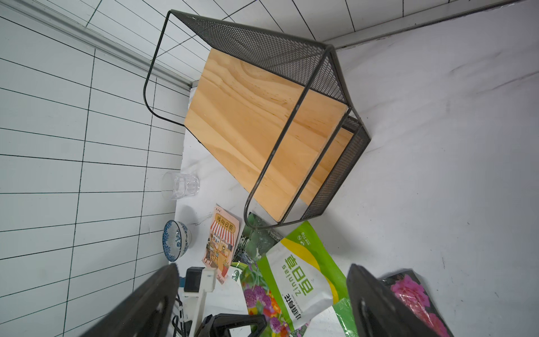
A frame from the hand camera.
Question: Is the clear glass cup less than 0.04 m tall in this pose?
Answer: No

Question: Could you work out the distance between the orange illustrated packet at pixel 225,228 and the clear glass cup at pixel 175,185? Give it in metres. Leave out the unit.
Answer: 0.198

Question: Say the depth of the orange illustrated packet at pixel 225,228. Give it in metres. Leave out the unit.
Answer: 0.519

